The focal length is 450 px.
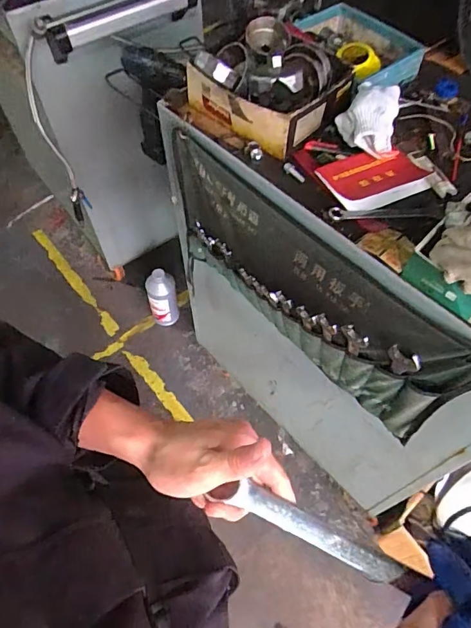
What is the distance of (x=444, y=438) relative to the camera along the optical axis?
2.261 feet

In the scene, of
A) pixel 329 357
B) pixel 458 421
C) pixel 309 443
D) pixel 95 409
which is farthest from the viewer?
pixel 309 443

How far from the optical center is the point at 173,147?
2.525 feet

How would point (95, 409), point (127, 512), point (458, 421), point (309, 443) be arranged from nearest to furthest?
point (95, 409)
point (127, 512)
point (458, 421)
point (309, 443)

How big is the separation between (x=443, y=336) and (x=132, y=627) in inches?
17.50

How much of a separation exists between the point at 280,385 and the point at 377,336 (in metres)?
0.555

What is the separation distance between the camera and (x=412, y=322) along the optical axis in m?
0.567

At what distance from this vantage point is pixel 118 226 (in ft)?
5.172

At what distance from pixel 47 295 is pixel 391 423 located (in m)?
1.615

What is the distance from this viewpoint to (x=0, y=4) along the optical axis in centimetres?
88.8

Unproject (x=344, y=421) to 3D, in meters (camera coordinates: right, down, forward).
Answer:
(0.237, 0.232, 0.975)

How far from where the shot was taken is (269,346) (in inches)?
40.91

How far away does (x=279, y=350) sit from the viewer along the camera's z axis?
1023 mm

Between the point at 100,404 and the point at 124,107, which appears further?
the point at 124,107

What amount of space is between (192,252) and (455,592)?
29.60 inches

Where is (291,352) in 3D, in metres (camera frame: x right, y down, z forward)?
(0.125, 0.085, 0.995)

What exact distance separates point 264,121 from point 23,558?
1.939 feet

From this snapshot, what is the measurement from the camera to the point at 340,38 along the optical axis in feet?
2.633

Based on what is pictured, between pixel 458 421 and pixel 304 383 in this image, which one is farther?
pixel 304 383

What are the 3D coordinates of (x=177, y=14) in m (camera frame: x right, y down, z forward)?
(-0.136, -0.700, 1.051)

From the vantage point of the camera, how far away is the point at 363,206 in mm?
611

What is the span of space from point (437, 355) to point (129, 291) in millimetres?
1347

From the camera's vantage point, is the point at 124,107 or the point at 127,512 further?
the point at 124,107
